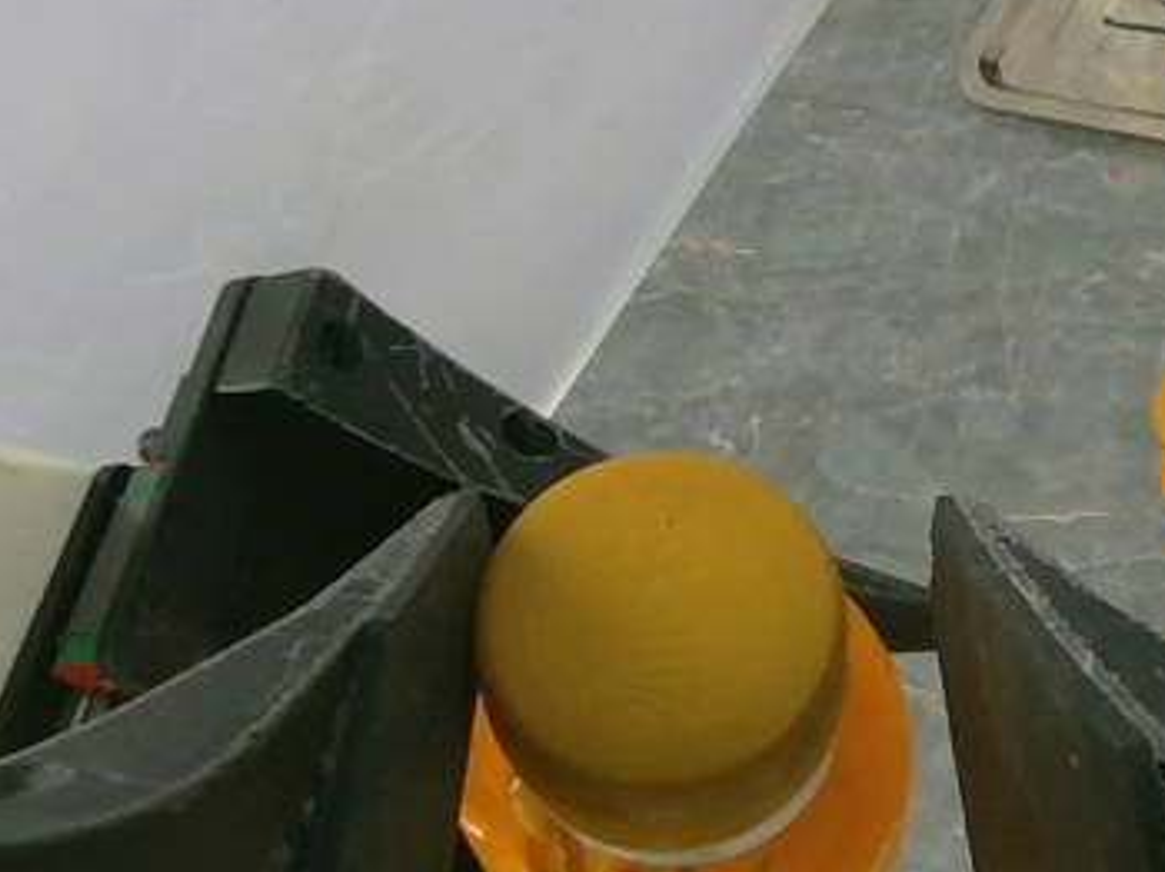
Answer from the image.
The cap near <664, 600> is approximately 3.8 cm in width.
